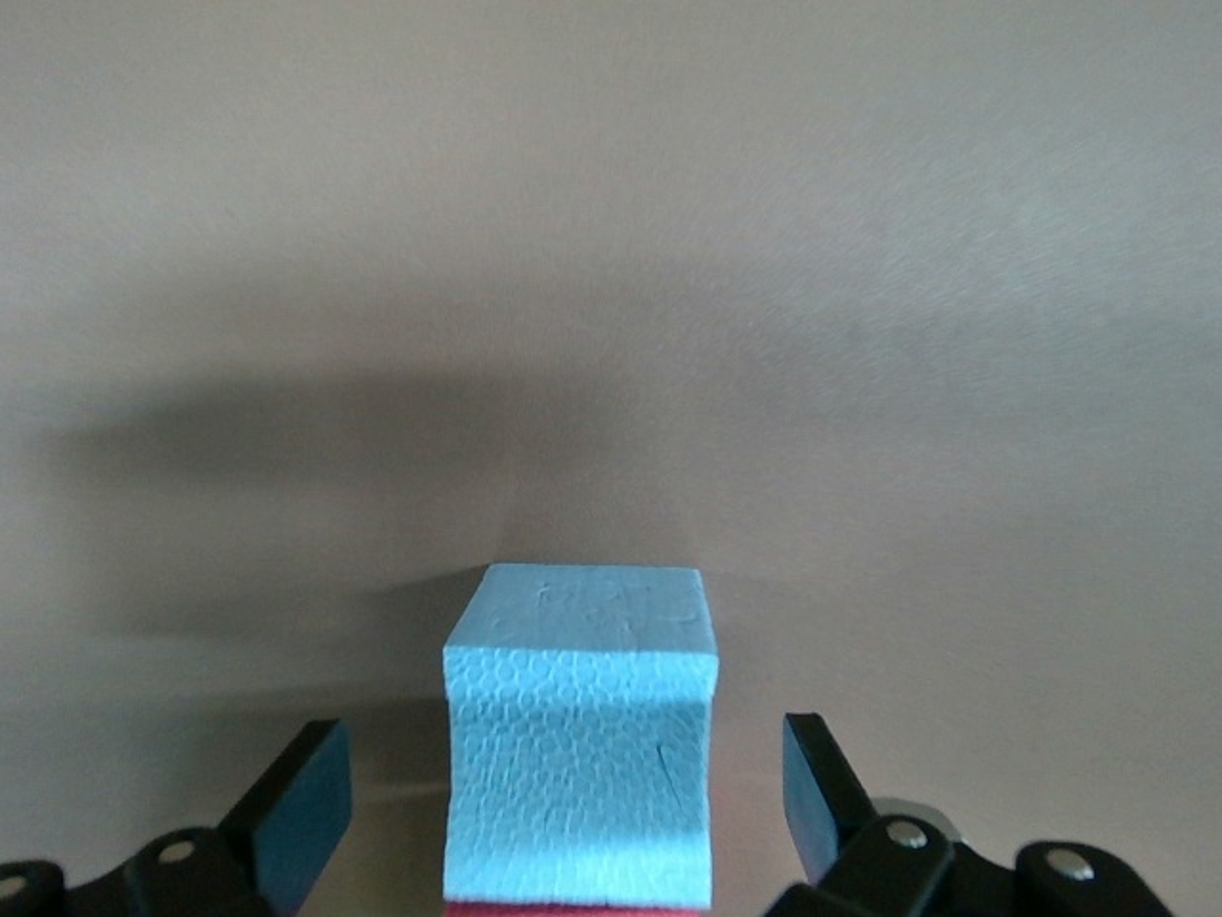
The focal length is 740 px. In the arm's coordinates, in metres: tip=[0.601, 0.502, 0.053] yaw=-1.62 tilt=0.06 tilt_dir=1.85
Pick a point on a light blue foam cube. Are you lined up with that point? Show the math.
Light blue foam cube: pixel (579, 709)
Spot straight below the gripper: (566, 730)
Gap right in the picture ≈ 0.004 m
Gap up in the picture ≈ 0.008 m
Picture right, in the arm's axes = (cos(yaw), sin(yaw)) = (cos(-1.62), sin(-1.62)) = (-0.049, -0.999)
Picture up, in the arm's axes = (-sin(yaw), cos(yaw)) = (0.999, -0.049)
Move = gap right × picture right + gap up × picture up = 0.004 × (-0.049, -0.999) + 0.008 × (0.999, -0.049) = (0.008, -0.004) m
Target = tip + move = (0.601, 0.502) + (0.008, -0.004) = (0.609, 0.498) m
Distance to move = √(0.008² + (-0.004)²) = 0.009 m
Lined up (within 0.02 m)? 0.009 < 0.02, so yes
